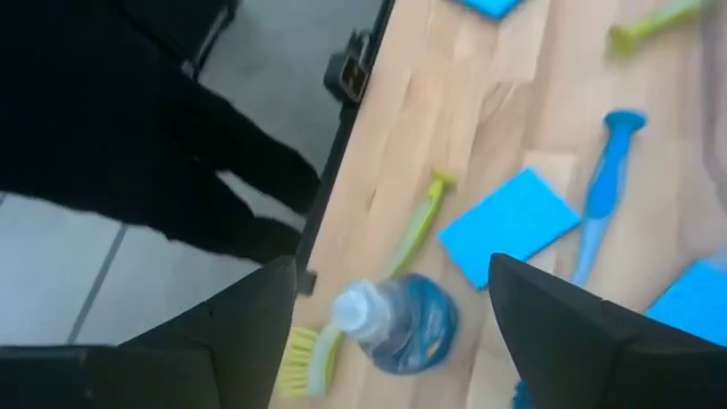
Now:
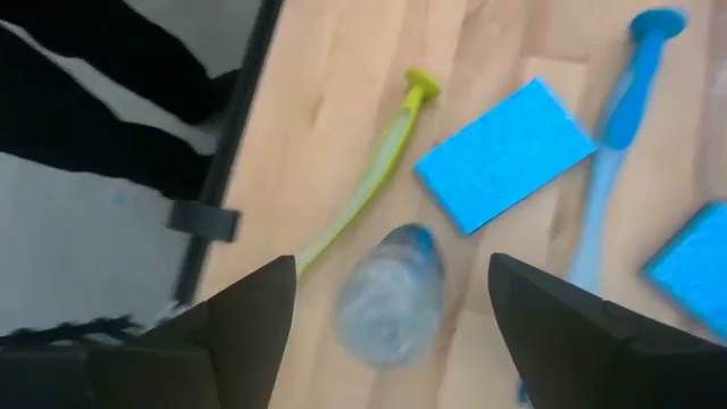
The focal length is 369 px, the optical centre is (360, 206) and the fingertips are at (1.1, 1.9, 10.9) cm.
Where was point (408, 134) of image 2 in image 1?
[432, 214]
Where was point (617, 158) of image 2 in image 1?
[601, 227]
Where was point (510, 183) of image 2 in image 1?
[511, 246]
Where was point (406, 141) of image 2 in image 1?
[431, 219]
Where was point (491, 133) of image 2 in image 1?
[495, 209]
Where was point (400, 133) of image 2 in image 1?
[425, 213]
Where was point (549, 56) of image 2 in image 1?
[542, 150]
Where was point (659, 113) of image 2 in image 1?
[640, 188]
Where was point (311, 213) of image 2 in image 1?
[365, 273]
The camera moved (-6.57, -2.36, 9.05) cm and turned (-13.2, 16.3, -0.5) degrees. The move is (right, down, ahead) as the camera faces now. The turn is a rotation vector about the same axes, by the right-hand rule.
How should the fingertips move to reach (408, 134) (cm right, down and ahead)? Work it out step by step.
Match in image 1: (432, 214)
Lens distortion: small
Without the rotation = (432, 214) rotated by (13.2, -16.3, 0.5) degrees = (326, 128)
Disparity in x = 326 - 408 = -82 px
Pixels from centre = 326 - 360 = -34 px
Depth = (focal length · move right - pixels from centre · move ahead) / disparity = (369 · (-6.57) - (-34) · 9.05) / (-82) = (-2424.33 - (-307.7)) / (-82) = -2116.63 / (-82) = 25.8 cm
Right of the camera = (x - centre x) · depth / focal length = (408 - 360) · 25.8 / 369 = 3.4 cm
Down from the camera = (y - centre y) · depth / focal length = (134 - 206) · 25.8 / 369 = -5.0 cm
Offset = (right, down, depth) - fingertips = (3.4, -5.0, 25.8) - (1.1, 1.9, 10.9) = (2.3, -6.9, 14.9) cm
Would closing now pinch that exact spot? no
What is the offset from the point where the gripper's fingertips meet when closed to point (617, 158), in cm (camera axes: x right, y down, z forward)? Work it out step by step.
Match in image 1: (601, 227)
Lens distortion: small
Without the rotation = (601, 227) rotated by (13.2, -16.3, 0.5) degrees = (474, 145)
Disparity in x = 474 - 617 = -143 px
Pixels from centre = 474 - 360 = 114 px
Depth = (focal length · move right - pixels from centre · move ahead) / disparity = (369 · (-6.57) - 114 · 9.05) / (-143) = (-2424.33 - 1031.7) / (-143) = -3456.03 / (-143) = 24.2 cm
Right of the camera ≈ 17.1 cm
Down from the camera ≈ -3.2 cm
Offset = (right, down, depth) - fingertips = (17.1, -3.2, 24.2) - (1.1, 1.9, 10.9) = (16.0, -5.1, 13.3) cm
Would closing now pinch that exact spot? no
